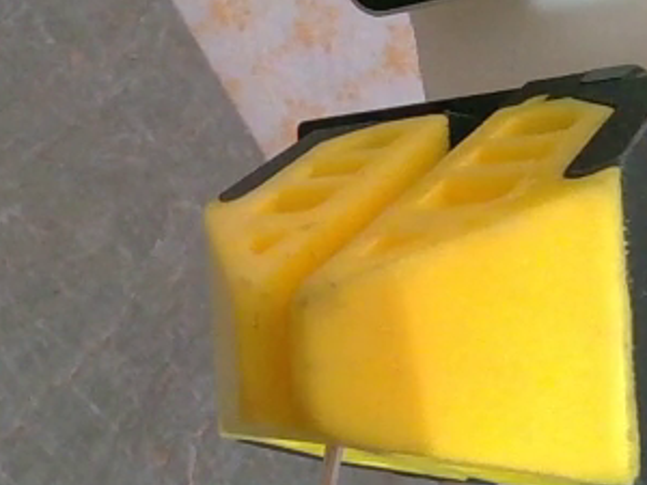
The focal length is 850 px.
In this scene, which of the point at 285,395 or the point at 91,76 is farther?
the point at 91,76

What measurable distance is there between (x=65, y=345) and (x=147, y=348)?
6.7 centimetres

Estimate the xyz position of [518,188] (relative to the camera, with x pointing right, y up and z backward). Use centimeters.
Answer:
(2.1, 0.6, -9.4)

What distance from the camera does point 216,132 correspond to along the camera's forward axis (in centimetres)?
74.9

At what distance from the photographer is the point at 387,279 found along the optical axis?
8.3 centimetres

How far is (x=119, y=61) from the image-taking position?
2.198ft

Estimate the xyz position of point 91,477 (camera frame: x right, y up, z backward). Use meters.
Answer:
(-0.121, -0.122, -0.433)

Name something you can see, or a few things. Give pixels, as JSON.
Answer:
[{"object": "key", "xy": [328, 481]}]

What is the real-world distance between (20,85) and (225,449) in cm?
27.3

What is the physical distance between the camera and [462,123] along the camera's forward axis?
0.146 meters

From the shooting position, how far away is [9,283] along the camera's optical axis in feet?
1.486

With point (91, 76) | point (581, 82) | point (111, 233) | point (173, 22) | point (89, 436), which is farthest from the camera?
point (173, 22)

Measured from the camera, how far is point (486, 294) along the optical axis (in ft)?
0.277

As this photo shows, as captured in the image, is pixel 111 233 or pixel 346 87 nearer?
pixel 111 233

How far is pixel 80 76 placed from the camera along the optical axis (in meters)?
0.614

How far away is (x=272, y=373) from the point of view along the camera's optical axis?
0.088 m

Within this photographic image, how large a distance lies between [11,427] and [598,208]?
1.245 ft
